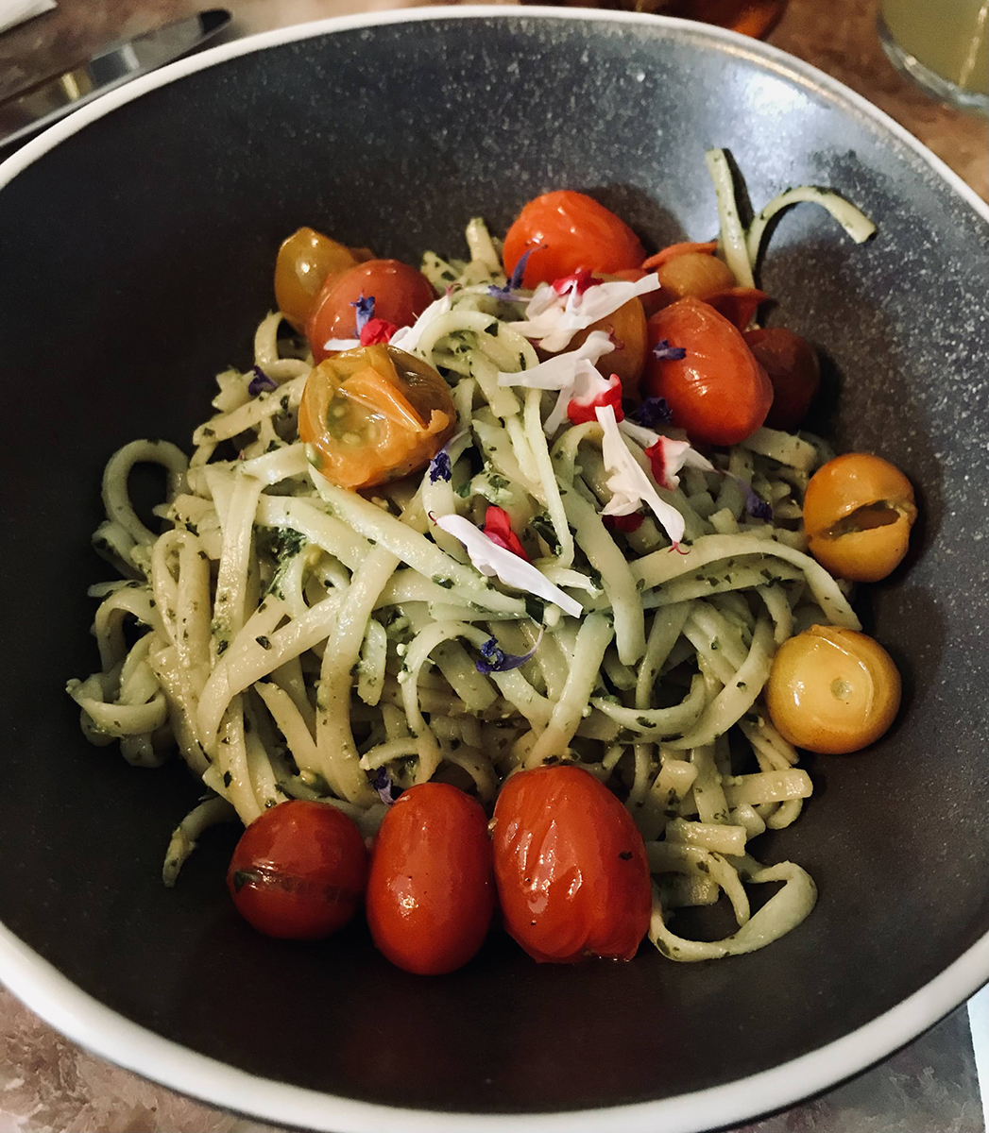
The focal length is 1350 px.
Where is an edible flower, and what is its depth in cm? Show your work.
Position in the image: (576, 307)
Edge pixels: (513, 329), (657, 277)
Span in pixels = sqrt((657 - 513)^2 + (329 - 277)^2) = 153 px
Actual span: about 3.0 cm
Depth = focal length * actual span / span in pixels = 1350 * 3.0 / 153 = 26.5 cm
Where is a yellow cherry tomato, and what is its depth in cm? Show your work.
Position in the image: (374, 415)
Edge pixels: (298, 431), (451, 398)
Span in pixels = sqrt((451 - 298)^2 + (431 - 398)^2) = 157 px
Actual span: about 2.8 cm
Depth = focal length * actual span / span in pixels = 1350 * 2.8 / 157 = 24.1 cm
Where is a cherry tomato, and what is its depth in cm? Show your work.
Position in the image: (570, 866)
Edge pixels: (536, 769), (601, 954)
Span in pixels = sqrt((601 - 536)^2 + (954 - 769)^2) = 196 px
Actual span: about 3.3 cm
Depth = focal length * actual span / span in pixels = 1350 * 3.3 / 196 = 22.7 cm
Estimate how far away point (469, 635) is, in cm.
24.5
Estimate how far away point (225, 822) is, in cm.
25.2
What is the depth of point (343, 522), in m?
0.252
